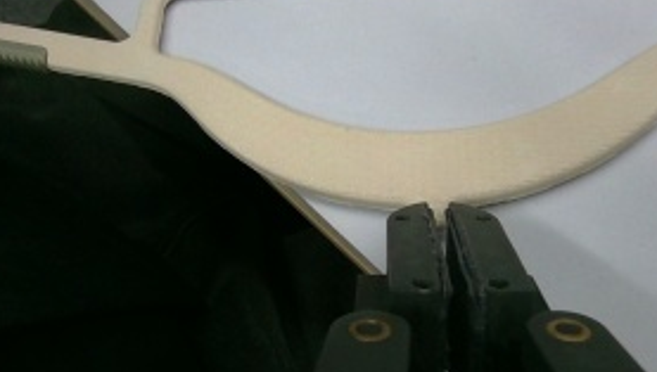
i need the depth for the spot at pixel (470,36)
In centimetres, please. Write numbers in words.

thirteen centimetres

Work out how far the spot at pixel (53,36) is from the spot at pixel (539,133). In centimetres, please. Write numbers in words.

thirteen centimetres

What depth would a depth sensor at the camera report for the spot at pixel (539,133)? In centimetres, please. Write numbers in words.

eleven centimetres

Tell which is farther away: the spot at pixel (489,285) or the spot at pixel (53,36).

the spot at pixel (53,36)

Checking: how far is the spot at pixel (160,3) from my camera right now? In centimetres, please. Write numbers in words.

fifteen centimetres

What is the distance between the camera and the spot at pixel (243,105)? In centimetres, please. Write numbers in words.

thirteen centimetres

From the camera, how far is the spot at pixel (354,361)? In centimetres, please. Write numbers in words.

six centimetres

